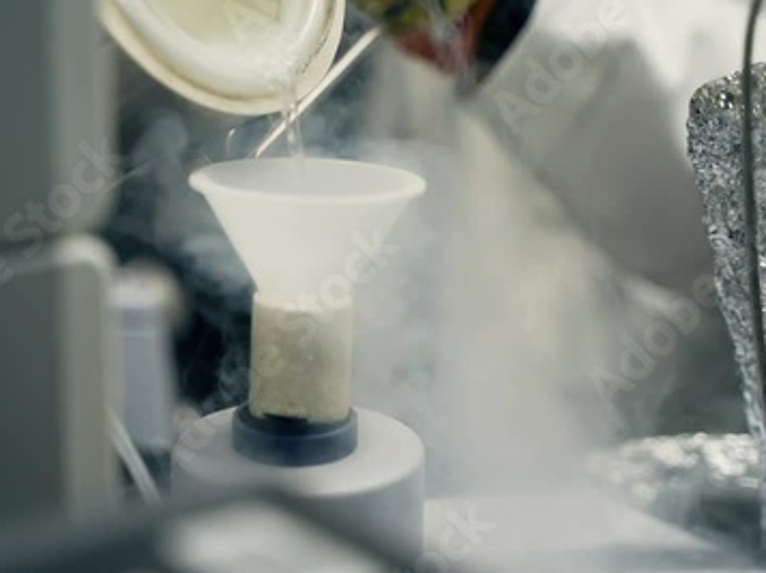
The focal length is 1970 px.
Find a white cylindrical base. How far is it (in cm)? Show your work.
Position in the image: (329, 486)
Edges: (172, 453), (423, 488)
Size in the image = √((423 - 172)² + (488 - 453)²) = 253 px
Physical size ≈ 10.6 cm
Depth = focal length × physical size / size in the image = 1970 × 10.6 / 253 = 82.5 cm
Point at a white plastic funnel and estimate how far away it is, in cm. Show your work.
Position in the image: (305, 217)
Edges: (217, 217), (423, 192)
Size in the image = √((423 - 217)² + (217 - 192)²) = 208 px
Physical size ≈ 8.7 cm
Depth = focal length × physical size / size in the image = 1970 × 8.7 / 208 = 82.4 cm
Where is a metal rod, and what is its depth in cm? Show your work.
Position in the image: (320, 89)
Edges: (252, 157), (380, 28)
Size in the image = √((380 - 252)² + (157 - 28)²) = 182 px
Physical size ≈ 8.5 cm
Depth = focal length × physical size / size in the image = 1970 × 8.5 / 182 = 92.0 cm
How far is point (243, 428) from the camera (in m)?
0.838
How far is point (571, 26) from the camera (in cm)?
107.0
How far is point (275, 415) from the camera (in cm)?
83.3
